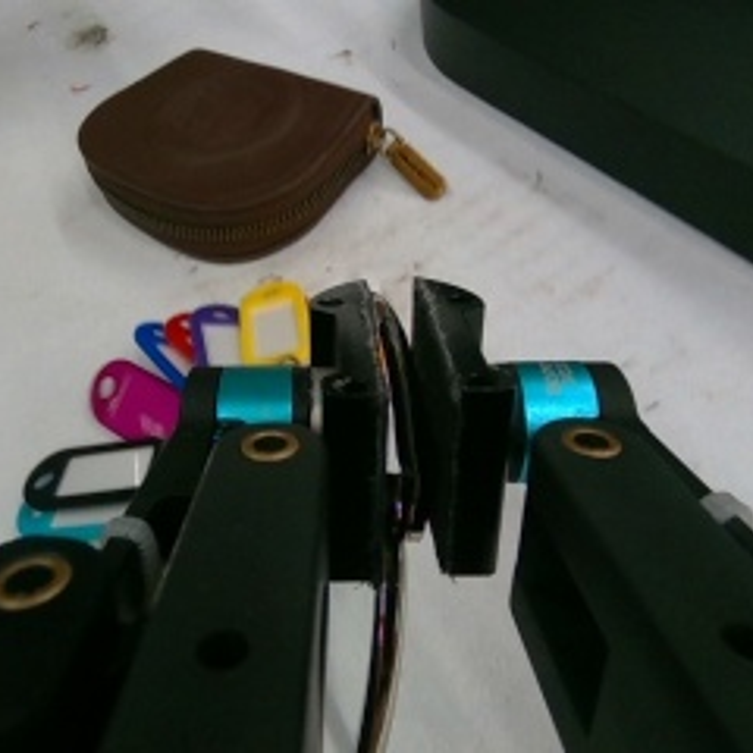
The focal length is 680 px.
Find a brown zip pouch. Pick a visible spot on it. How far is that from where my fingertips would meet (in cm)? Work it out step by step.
Where the fingertips would meet: at (389, 415), depth ≈ 11.2 cm
Brown zip pouch: at (227, 149), depth ≈ 24.3 cm
Ahead = object depth - fingertip depth = 24.3 - 11.2 = 13.1 cm
Right of the fingertips ≈ -4.7 cm
Down from the fingertips ≈ -8.7 cm
Distance = √(ahead² + right² + down²) = √(13.1² + (-4.7)² + (-8.7)²) = 16.4 cm
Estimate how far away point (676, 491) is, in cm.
6.6
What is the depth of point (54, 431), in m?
0.214
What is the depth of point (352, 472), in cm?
8.5
